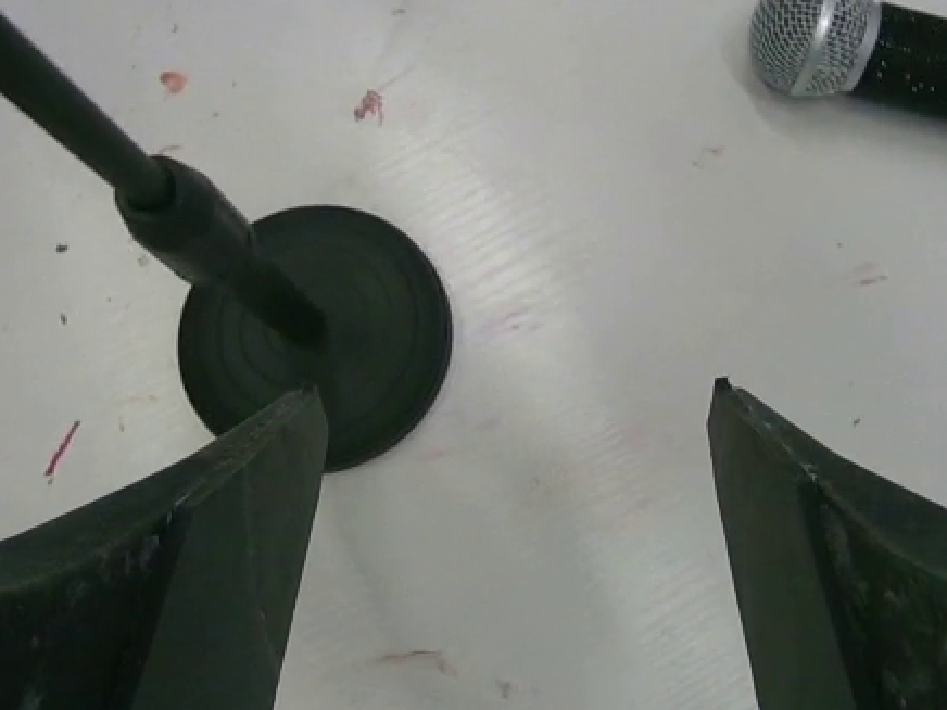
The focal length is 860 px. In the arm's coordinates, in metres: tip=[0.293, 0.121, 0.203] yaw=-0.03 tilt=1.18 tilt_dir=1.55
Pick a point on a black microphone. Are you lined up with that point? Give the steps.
Black microphone: at (822, 42)
Going straight down, the gripper lands at: (545, 499)
Offset right in the image ≈ 0.112 m
Offset up in the image ≈ 0.171 m
Image right, in the arm's axes = (cos(yaw), sin(yaw)) = (cos(-0.03), sin(-0.03)) = (1.000, -0.030)
Image up, in the arm's axes = (-sin(yaw), cos(yaw)) = (0.030, 1.000)
Move = offset right * image right + offset up * image up = 0.112 * (1.000, -0.030) + 0.171 * (0.030, 1.000) = (0.117, 0.168) m
New position = tip + move = (0.293, 0.121) + (0.117, 0.168) = (0.410, 0.289) m
Length of the move = sqrt(0.117^2 + 0.168^2) = 0.205 m
Lined up (within 0.02 m)? 0.205 >= 0.02, so no
